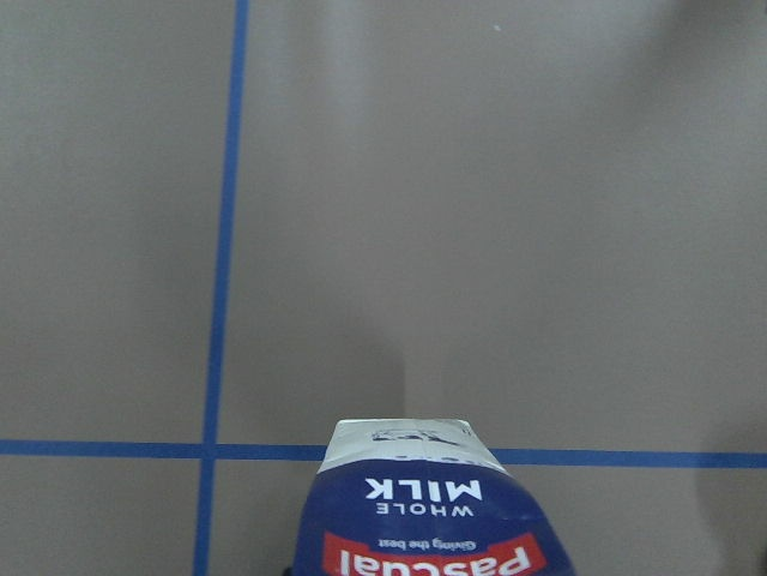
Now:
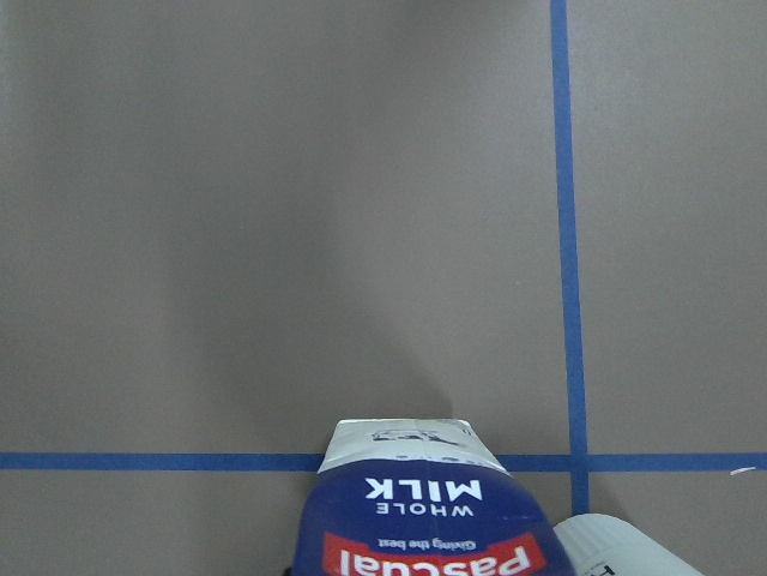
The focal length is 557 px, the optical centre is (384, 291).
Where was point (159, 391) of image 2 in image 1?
[353, 392]
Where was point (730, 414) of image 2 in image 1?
out of view
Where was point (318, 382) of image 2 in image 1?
[495, 381]
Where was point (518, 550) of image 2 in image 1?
moved
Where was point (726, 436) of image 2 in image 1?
out of view
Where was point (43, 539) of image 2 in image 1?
[251, 528]
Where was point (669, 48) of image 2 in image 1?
out of view
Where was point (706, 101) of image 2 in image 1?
out of view
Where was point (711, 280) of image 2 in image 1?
out of view
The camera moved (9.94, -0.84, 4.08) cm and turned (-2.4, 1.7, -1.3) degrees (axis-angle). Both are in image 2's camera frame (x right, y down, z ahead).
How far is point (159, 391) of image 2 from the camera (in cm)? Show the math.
Match in image 1: (353, 392)
Lens distortion: small
With the camera's turn undone = (353, 392) rotated by (2.4, -1.7, 1.3) degrees = (335, 367)
Parallax in x = 335 - 159 = 176 px
Pixels from centre = 335 - 384 = -49 px
Depth = (focal length · move right - pixels from centre · move ahead) / parallax = (557 · 9.94 - (-49) · 4.08) / 176 = (5536.58 - (-199.92)) / 176 = 5736.5 / 176 = 32.6 cm
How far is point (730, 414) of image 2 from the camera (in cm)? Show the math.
Match in image 1: out of view, so can't triangulate
Depth by eye ≈ 32.0 cm
